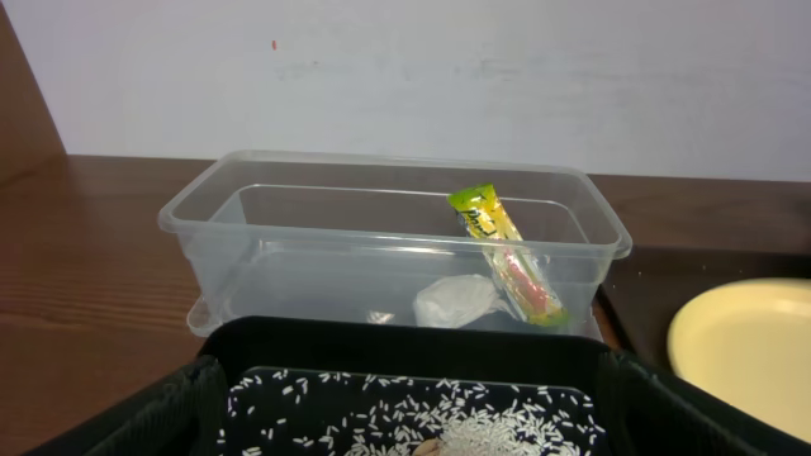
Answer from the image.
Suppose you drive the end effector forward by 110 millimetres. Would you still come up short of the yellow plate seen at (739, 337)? yes
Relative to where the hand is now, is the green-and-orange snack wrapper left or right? right
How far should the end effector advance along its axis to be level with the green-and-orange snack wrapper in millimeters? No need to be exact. 246 millimetres
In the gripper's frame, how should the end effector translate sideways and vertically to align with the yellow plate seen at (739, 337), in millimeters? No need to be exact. 265 millimetres right, 149 millimetres down
